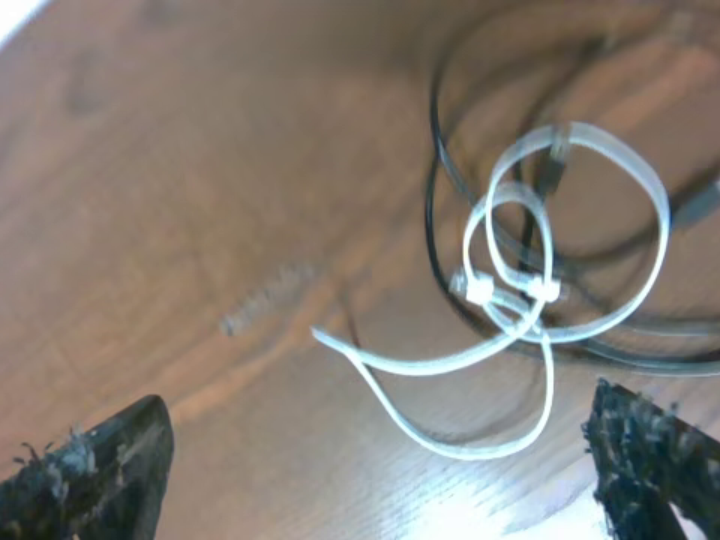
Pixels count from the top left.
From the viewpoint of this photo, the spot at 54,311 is 15.3 in away.
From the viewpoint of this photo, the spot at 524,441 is 11.7 in away.
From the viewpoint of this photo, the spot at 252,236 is 13.6 in away.
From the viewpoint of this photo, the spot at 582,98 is 11.4 in away.
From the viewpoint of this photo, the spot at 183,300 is 14.1 in away.
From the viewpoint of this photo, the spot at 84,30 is 15.1 in away.
